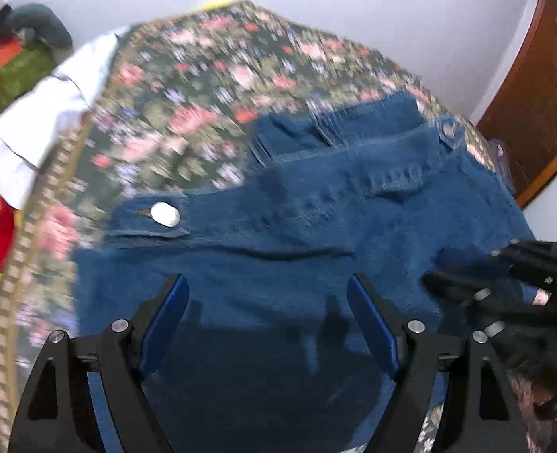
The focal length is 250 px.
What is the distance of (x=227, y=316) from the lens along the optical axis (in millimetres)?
157

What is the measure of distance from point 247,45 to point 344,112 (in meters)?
0.28

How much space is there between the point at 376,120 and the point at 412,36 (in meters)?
1.48

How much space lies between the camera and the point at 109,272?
0.539ft

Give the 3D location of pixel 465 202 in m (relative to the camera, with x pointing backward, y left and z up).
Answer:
(-0.192, -0.188, 0.021)

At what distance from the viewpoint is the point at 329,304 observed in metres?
0.16

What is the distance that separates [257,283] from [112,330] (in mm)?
109

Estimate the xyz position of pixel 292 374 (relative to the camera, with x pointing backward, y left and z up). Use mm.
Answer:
(-139, -10, -96)

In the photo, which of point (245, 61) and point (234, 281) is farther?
point (245, 61)

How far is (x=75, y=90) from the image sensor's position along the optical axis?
10.84 inches

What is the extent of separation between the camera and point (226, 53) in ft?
1.11

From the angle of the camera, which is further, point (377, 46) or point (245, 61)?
point (377, 46)

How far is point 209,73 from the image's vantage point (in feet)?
1.05

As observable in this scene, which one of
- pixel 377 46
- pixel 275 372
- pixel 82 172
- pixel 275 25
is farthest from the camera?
pixel 377 46

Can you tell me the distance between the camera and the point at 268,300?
0.16 meters

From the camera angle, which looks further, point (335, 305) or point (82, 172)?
point (82, 172)

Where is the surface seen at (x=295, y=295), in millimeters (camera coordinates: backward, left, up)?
(-162, -11, -47)

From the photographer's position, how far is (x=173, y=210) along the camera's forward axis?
17.7cm

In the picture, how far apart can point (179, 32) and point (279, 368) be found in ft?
1.80

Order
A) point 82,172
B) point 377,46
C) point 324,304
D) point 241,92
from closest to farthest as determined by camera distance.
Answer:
point 324,304 → point 82,172 → point 241,92 → point 377,46

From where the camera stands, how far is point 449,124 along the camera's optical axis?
0.672 ft

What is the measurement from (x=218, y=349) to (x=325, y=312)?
76 millimetres

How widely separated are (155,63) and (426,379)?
0.47 metres
